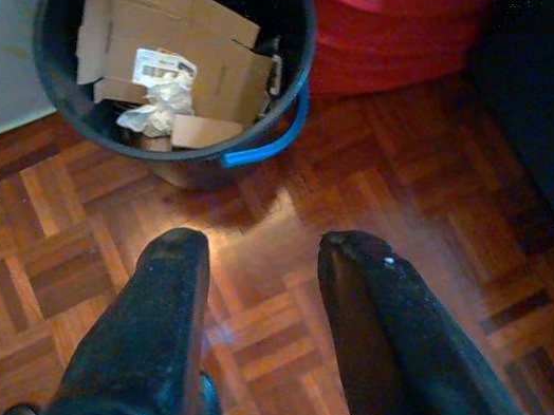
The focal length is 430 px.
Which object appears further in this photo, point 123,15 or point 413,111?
point 413,111

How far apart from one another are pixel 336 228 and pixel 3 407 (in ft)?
1.910

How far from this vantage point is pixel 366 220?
70.2 cm

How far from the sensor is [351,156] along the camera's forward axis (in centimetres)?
71.7

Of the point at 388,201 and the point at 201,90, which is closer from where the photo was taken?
the point at 201,90

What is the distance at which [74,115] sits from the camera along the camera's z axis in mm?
427

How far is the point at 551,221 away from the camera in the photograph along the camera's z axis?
0.717 meters

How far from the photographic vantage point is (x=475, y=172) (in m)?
0.723

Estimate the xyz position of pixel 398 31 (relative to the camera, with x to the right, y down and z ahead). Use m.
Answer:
(0.156, -0.229, 0.567)

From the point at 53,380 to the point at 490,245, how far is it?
717 millimetres

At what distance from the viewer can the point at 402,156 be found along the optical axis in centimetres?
72.1

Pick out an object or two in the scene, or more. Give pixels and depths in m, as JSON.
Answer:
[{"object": "blue handle", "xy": [273, 147], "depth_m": 0.467}]

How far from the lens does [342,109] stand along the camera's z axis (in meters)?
0.728

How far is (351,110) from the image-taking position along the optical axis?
2.388 ft

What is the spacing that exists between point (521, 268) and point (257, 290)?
42.2cm

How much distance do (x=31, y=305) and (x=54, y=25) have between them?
43.2cm

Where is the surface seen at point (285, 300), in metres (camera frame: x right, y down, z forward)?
(0.013, 0.146, 0.675)

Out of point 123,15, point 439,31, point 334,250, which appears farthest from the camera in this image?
point 439,31
